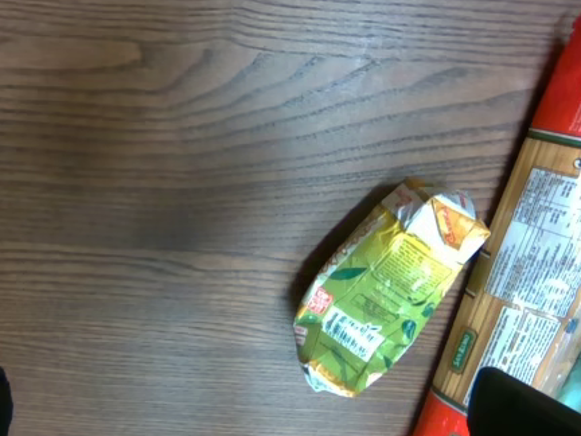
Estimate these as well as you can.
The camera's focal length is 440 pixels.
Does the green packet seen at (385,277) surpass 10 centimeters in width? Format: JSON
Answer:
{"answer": false}
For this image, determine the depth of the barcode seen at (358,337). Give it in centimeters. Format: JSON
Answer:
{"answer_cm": 26}
